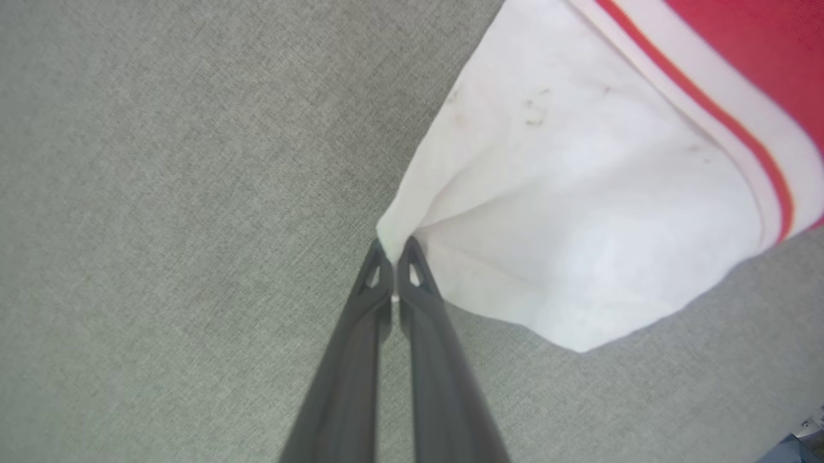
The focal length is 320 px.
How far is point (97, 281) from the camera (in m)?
0.15
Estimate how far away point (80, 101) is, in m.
0.14
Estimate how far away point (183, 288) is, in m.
0.14
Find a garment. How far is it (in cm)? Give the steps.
Pixel: (584, 203)
Endpoints: (526, 325), (705, 41)
Size in the image = √((705 - 526)² + (325 - 41)²) = 336 px
True size ≈ 12.8 cm
Depth = focal length × true size / size in the image = 320 × 12.8 / 336 = 12.2 cm
